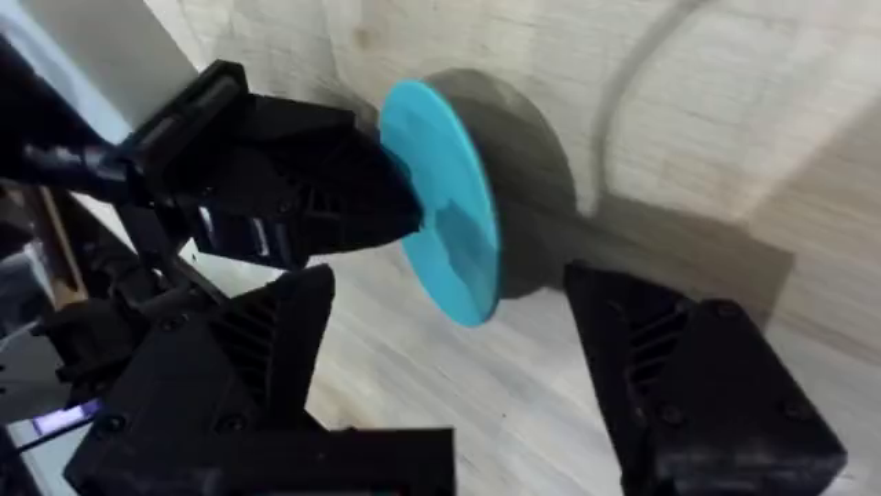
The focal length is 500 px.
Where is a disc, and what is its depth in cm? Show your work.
Pixel: (441, 200)
Endpoints: (417, 81), (470, 326)
Size in the image = sqrt((470 - 417)^2 + (326 - 81)^2) = 251 px
True size ≈ 10.9 cm
Distance from the camera = focal length * true size / size in the image = 500 * 10.9 / 251 = 21.7 cm
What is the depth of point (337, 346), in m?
0.400
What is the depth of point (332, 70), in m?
0.280
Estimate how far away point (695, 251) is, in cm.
18.5
